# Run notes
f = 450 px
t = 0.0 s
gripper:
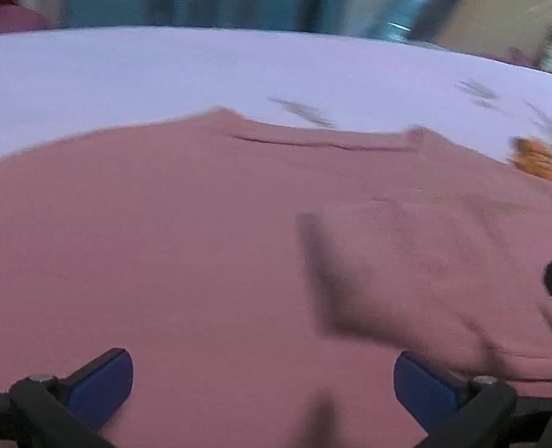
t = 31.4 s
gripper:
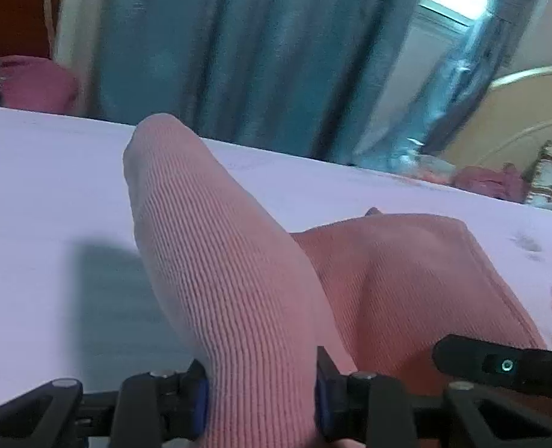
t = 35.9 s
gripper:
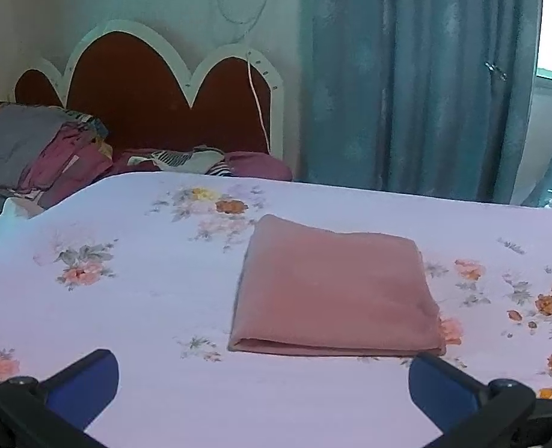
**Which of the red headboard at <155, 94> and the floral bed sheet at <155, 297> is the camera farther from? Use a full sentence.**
Comparing the floral bed sheet at <155, 297> and the red headboard at <155, 94>, the more distant object is the red headboard.

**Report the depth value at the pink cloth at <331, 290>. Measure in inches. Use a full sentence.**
The pink cloth at <331, 290> is at a depth of 21.9 in.

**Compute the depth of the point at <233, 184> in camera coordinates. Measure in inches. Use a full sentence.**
The distance from the camera to the point at <233, 184> is 36.8 in.

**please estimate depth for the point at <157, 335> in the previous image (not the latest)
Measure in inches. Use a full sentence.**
The estimated depth of the point at <157, 335> in the previous image (not the latest) from the camera is 11.4 in.

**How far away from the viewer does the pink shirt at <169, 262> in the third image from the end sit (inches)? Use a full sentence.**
Along the camera's viewing axis, the pink shirt at <169, 262> in the third image from the end is 9.3 in out.

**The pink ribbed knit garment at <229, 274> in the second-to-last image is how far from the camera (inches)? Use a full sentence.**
The z-distance from the camera to the pink ribbed knit garment at <229, 274> in the second-to-last image is 5.3 in.

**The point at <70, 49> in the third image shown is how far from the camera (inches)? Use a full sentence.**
Judging by eye, the point at <70, 49> in the third image shown is 73.9 in from the camera.

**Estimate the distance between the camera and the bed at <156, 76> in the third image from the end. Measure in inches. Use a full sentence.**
The z-distance from the camera to the bed at <156, 76> in the third image from the end is 15.3 in.

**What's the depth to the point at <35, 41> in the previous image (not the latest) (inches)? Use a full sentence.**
The point at <35, 41> in the previous image (not the latest) sits 44.0 in from the camera.

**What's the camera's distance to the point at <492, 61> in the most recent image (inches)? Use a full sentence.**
Relative to the camera, the point at <492, 61> in the most recent image sits at a depth of 55.4 in.

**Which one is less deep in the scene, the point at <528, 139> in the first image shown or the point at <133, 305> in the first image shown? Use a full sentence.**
Between the point at <528, 139> in the first image shown and the point at <133, 305> in the first image shown, the lens is nearest to the point at <133, 305> in the first image shown.

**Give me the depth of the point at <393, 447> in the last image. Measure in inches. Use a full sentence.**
The point at <393, 447> in the last image appears at a camera distance of 14.4 in.

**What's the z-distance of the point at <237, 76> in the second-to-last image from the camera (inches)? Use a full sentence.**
Relative to the camera, the point at <237, 76> in the second-to-last image sits at a depth of 50.1 in.

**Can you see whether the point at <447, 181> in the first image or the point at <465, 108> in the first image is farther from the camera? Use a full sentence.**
Of the point at <447, 181> in the first image and the point at <465, 108> in the first image, the one with the larger depth is the point at <465, 108> in the first image.

